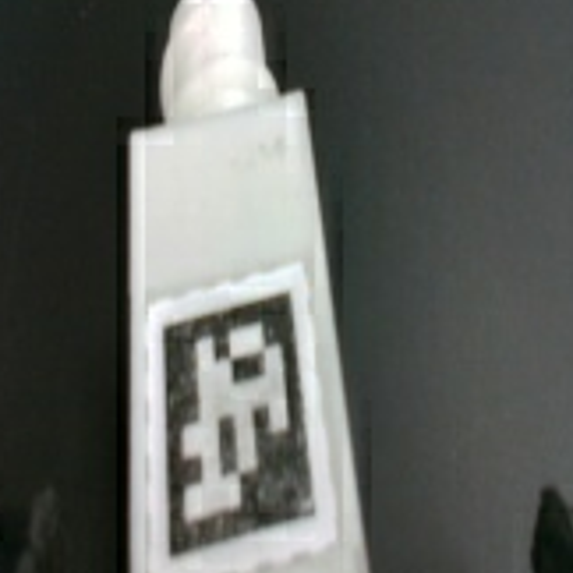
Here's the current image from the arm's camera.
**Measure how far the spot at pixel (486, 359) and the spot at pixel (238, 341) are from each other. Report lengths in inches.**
2.2 inches

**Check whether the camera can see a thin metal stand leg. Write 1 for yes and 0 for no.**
0

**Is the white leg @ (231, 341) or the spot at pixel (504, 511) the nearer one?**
The white leg @ (231, 341)

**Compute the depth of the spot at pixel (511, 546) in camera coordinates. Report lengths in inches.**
4.0 inches

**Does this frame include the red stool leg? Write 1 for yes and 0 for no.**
0

